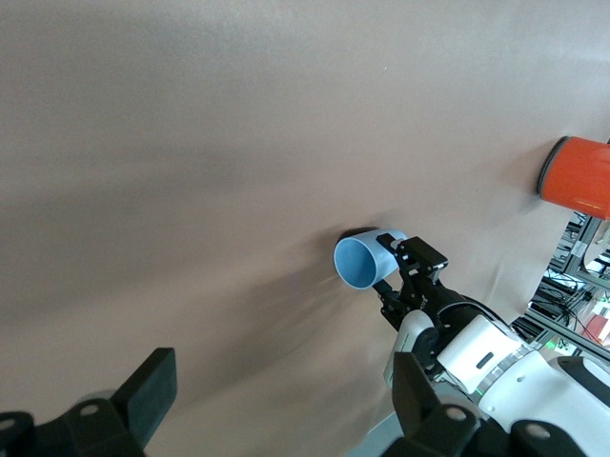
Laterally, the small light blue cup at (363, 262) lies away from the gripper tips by 93 mm right.
